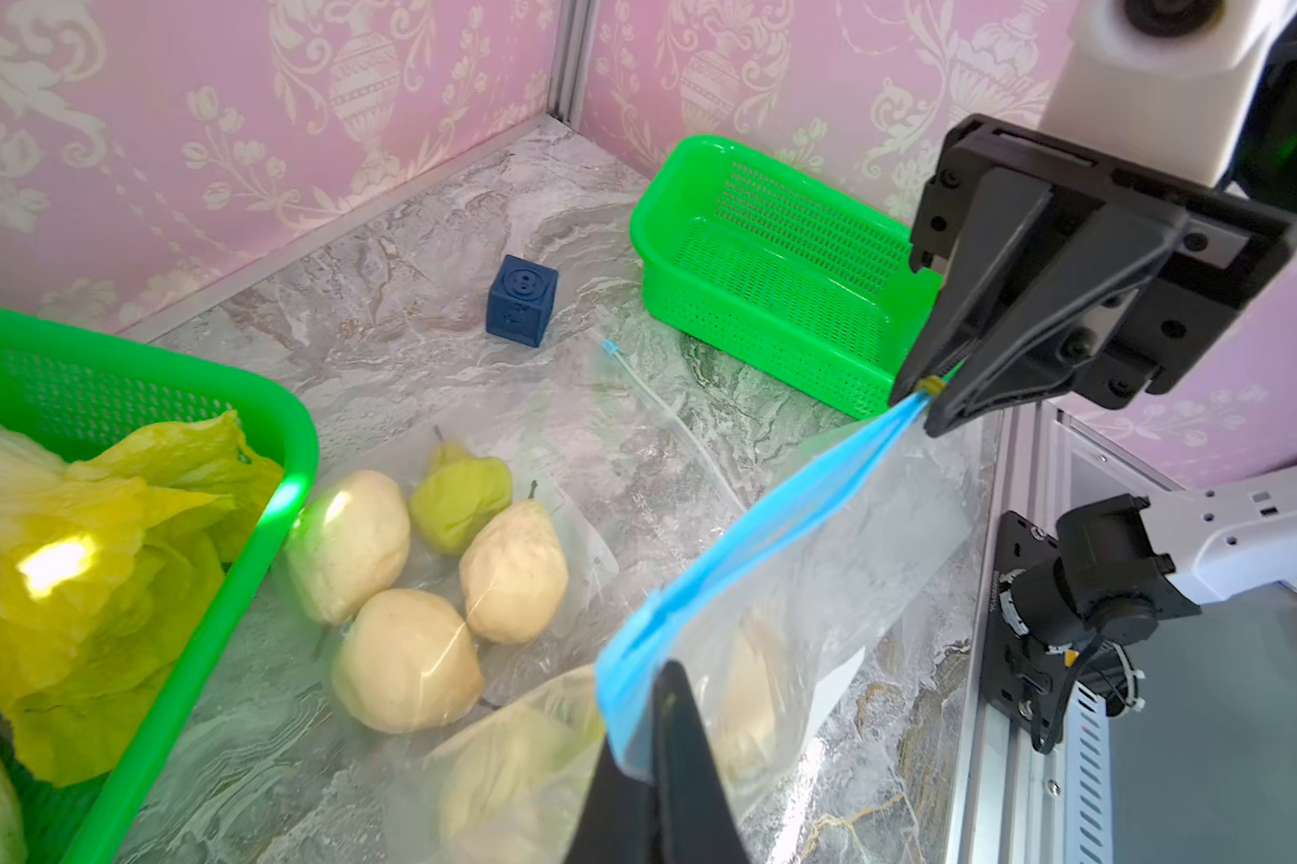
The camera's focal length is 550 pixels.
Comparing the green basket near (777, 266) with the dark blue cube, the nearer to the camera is the dark blue cube.
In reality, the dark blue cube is 5.9 centimetres wide.
